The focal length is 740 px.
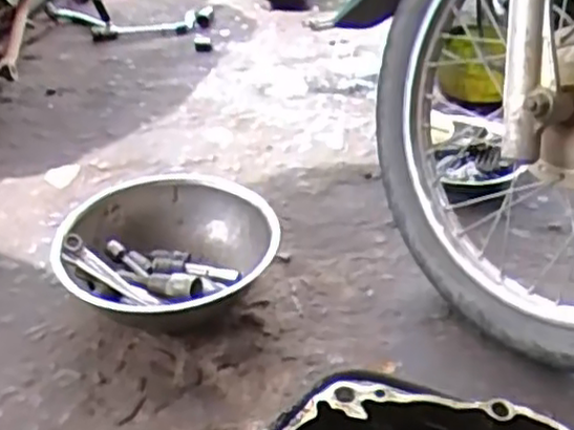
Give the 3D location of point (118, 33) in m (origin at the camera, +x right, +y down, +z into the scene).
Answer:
(-0.375, -0.404, 1.646)

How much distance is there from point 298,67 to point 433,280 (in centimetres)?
72.1

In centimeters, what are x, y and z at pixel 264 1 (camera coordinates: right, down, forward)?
(-5.4, -52.1, 180.2)

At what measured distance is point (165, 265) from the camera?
37.12 inches

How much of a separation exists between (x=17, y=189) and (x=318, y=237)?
1.543ft

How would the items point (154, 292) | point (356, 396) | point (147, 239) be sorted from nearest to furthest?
point (356, 396) → point (154, 292) → point (147, 239)

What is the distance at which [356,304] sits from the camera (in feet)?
2.972

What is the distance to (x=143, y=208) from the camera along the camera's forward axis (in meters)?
0.976

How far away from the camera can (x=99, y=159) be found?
1190mm

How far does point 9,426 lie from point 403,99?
1.879ft

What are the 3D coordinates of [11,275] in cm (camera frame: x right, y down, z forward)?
(-35.7, 7.8, 95.8)

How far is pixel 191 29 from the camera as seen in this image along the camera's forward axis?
5.379 feet

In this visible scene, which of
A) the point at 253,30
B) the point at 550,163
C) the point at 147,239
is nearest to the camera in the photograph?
the point at 550,163

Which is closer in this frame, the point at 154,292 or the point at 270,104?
the point at 154,292

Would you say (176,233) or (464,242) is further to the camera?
(176,233)

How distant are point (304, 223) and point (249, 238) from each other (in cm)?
11.5

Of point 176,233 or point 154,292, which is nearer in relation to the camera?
point 154,292

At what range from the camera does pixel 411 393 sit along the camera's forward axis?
0.428m

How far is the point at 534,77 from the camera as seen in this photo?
0.690 m

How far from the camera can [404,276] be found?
96.8cm

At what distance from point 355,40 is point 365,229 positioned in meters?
0.629

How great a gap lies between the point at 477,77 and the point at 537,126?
0.610 meters

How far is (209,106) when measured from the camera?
1.332 meters
